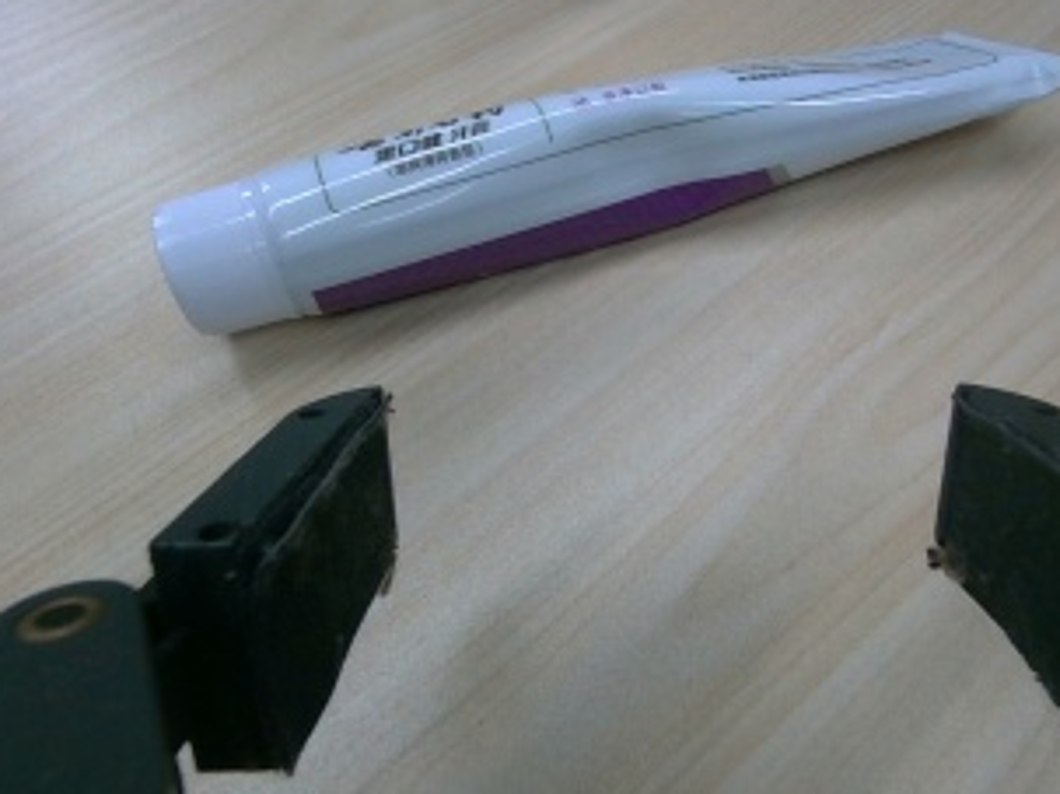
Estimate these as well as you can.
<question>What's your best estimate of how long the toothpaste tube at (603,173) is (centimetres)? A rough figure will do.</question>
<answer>My estimate is 19 centimetres.</answer>
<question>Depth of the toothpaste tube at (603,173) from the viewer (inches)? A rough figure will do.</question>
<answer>It's about 6 inches away.</answer>
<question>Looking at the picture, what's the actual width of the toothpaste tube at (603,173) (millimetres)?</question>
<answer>31 millimetres wide.</answer>
